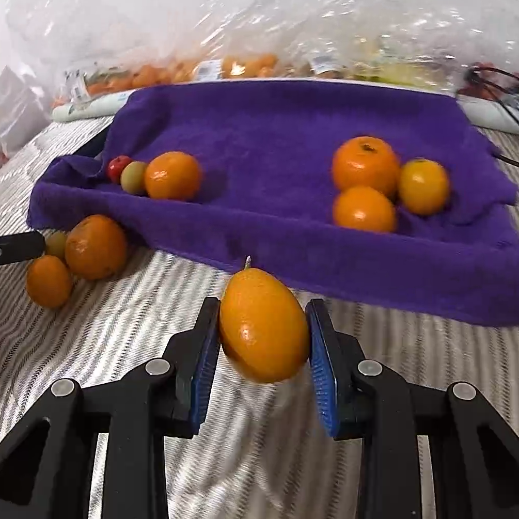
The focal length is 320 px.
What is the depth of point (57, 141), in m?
0.385
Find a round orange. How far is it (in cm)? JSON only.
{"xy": [173, 183], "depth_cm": 20.6}
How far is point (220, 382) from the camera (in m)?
0.131
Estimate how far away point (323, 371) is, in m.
0.081
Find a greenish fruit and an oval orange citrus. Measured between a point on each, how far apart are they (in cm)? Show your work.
Greenish fruit: at (55, 245), depth ≈ 17.9 cm
Oval orange citrus: at (263, 332), depth ≈ 9.5 cm
Gap across the image ≈ 14.1 cm
Depth gap = 17.9 - 9.5 = 8.4 cm
Straight-line distance = √(gap across the image² + depth gap²) = √(14.1² + 8.4²) = 16.4 cm
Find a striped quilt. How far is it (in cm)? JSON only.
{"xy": [457, 352], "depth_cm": 12.4}
